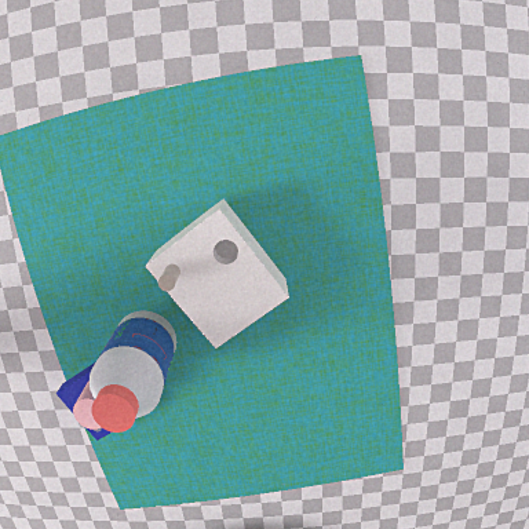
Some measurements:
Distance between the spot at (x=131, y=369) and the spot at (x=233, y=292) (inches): 4
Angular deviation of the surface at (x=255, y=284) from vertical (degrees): 90
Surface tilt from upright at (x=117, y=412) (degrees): 90
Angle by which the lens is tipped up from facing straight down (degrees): 16
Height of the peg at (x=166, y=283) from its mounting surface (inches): 1
